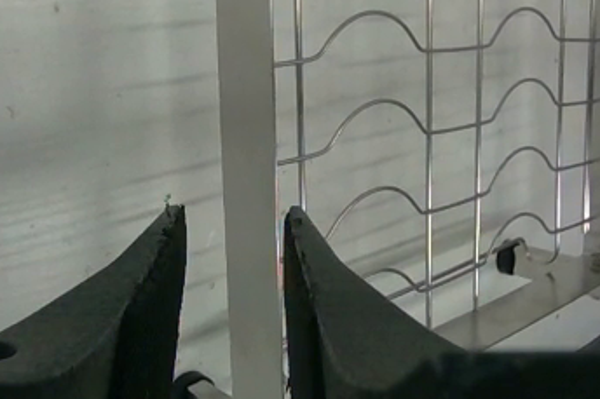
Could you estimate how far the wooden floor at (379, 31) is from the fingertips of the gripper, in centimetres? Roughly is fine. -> I can't answer that: there isn't a wooden floor in the photo.
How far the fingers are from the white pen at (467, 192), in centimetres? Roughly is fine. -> There isn't a white pen in this view.
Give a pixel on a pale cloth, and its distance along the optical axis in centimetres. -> The camera can't see the pale cloth from here.
Point to the dish rack, then give the depth in centimetres. -> (447, 32), 40 cm
